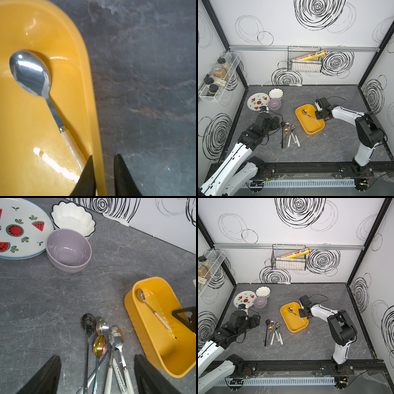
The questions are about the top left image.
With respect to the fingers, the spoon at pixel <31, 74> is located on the left.
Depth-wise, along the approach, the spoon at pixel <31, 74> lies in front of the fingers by 5.8cm.
